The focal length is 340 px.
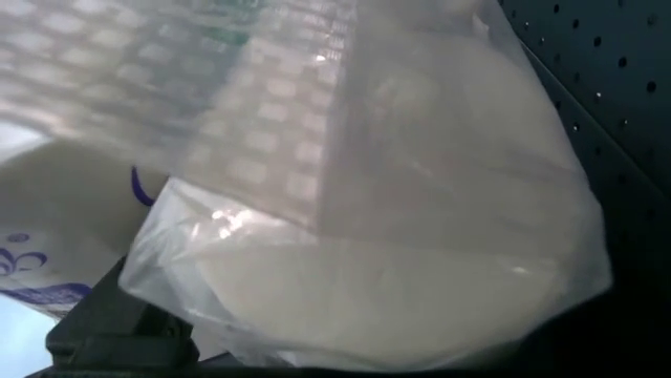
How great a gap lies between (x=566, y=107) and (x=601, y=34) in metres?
0.047

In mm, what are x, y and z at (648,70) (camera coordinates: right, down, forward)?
(176, -65, 190)

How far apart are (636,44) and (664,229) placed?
0.105 m

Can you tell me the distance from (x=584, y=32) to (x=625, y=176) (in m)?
0.100

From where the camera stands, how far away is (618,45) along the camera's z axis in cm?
20.6

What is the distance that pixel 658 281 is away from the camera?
0.609ft

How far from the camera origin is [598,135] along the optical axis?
0.709 feet

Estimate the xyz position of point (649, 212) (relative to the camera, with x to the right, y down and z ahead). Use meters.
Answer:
(0.177, 0.014, 0.191)

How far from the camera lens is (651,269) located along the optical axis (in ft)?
0.621

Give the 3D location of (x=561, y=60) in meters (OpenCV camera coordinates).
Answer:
(0.163, -0.090, 0.243)

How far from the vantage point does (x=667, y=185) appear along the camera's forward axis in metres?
0.182

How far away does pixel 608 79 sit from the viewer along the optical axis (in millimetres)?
210

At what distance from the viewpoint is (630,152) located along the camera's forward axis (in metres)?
0.198

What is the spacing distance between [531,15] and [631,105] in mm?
115

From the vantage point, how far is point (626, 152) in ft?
0.657

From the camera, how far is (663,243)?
185 mm
